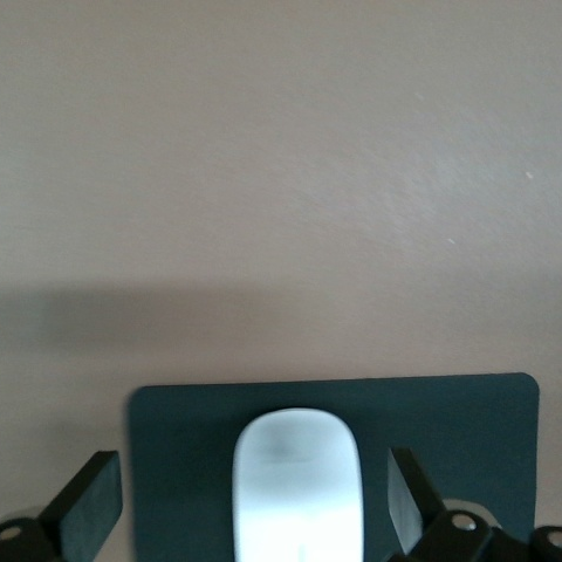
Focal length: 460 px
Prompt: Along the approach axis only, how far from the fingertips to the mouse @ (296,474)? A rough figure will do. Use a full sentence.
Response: Projected onto the approach axis, the distance from the fingertips to the mouse @ (296,474) comes to 0.04 meters.

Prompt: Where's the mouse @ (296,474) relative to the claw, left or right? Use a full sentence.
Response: Relative to my fingers, the mouse @ (296,474) is on my right.

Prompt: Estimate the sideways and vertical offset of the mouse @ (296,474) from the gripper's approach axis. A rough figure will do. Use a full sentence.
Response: Aligning the claw with the mouse @ (296,474) in gripper coordinates takes 0.02 meters to the right and 0.03 meters down.

